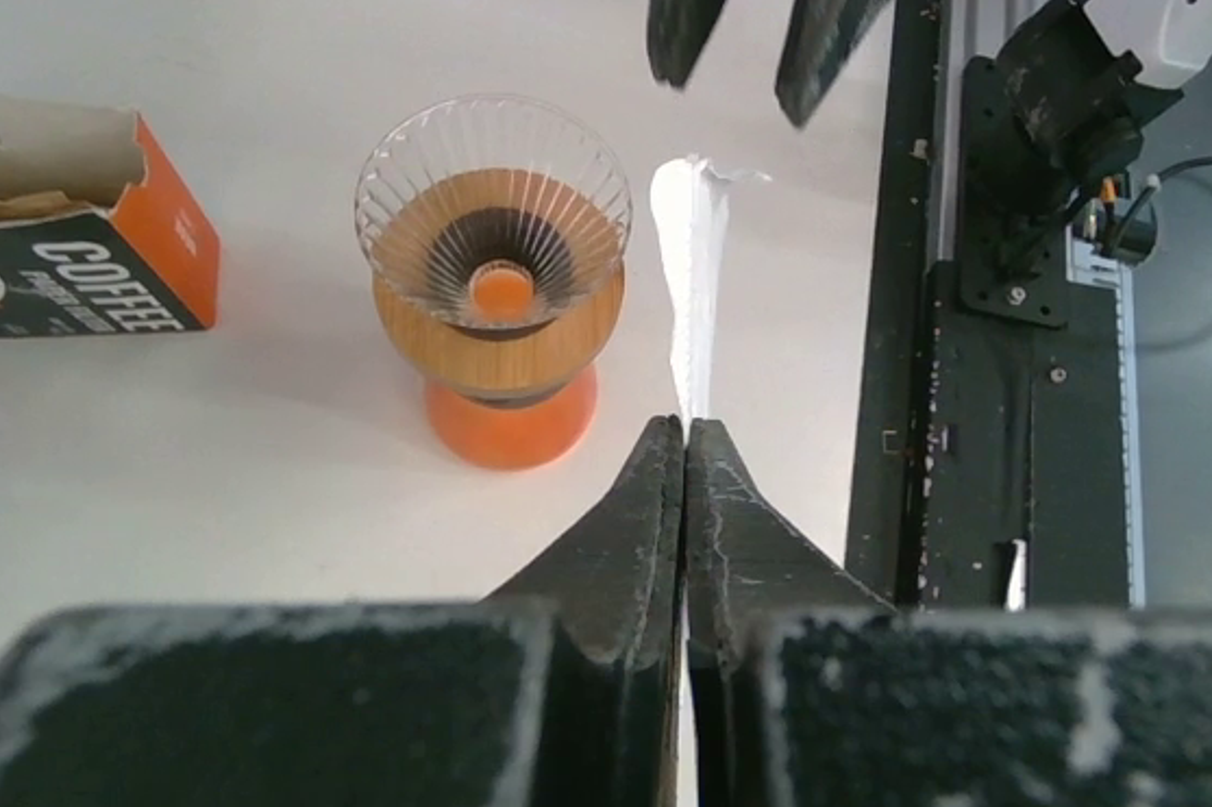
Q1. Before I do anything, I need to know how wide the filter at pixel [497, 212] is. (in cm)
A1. Best guess: 9.4 centimeters.

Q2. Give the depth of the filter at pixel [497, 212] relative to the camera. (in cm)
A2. I'd say 38.5 centimeters.

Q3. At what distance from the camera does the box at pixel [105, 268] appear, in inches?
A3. Looks like 16.0 inches.

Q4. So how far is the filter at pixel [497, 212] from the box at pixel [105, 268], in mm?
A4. Just about 179 millimeters.

